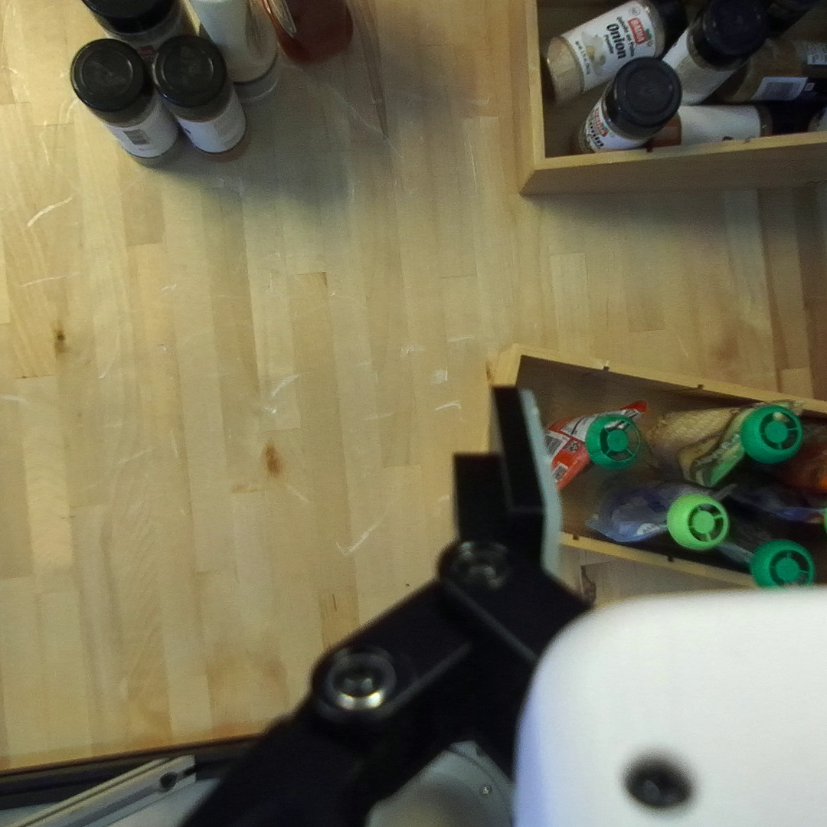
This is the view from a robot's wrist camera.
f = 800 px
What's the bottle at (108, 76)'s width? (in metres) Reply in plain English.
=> The real-world width of the bottle at (108, 76) is close to 0.039 m.
